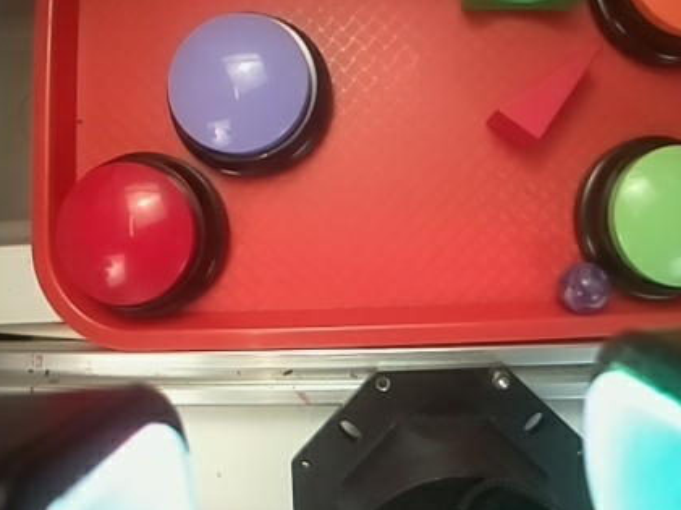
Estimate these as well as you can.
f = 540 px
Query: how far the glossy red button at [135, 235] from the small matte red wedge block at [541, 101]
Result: I get 21.1 centimetres.
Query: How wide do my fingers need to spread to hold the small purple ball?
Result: Looks like 2.6 centimetres.
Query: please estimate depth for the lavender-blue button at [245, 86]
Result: Its depth is about 26.2 centimetres.
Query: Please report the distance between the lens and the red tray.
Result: Close to 28.9 centimetres.
